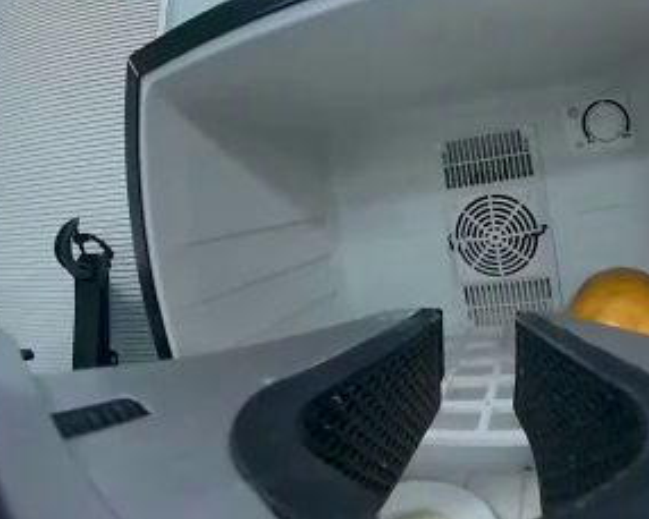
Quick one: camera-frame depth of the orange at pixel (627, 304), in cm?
14.3 centimetres
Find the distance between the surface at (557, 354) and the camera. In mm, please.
77 millimetres
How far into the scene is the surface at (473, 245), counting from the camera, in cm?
30.8 centimetres
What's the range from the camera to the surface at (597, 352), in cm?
6.8 centimetres
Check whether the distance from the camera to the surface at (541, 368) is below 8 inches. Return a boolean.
True
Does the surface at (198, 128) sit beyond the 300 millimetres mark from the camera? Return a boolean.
False
